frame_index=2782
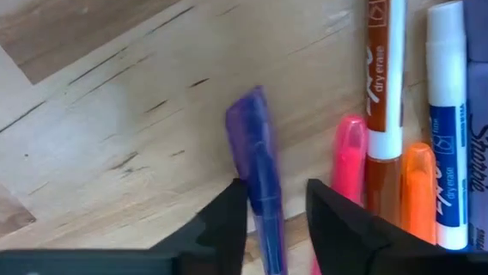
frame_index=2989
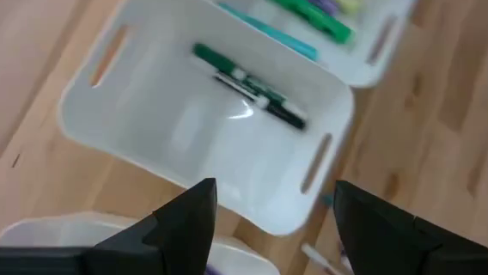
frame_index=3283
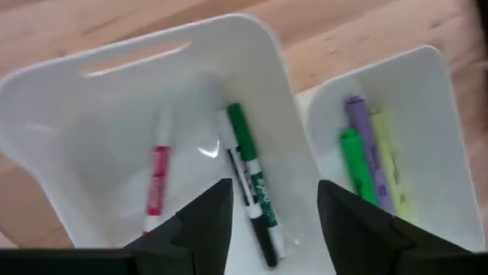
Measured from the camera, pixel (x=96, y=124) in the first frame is 90 mm away.
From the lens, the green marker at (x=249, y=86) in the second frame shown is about 284 mm away.
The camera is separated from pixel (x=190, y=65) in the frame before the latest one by 284 mm.
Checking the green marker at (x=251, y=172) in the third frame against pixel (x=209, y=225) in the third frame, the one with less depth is pixel (x=209, y=225) in the third frame.
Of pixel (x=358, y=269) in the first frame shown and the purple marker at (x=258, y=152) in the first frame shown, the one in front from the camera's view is pixel (x=358, y=269) in the first frame shown.
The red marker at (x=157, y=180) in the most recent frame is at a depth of 199 mm.
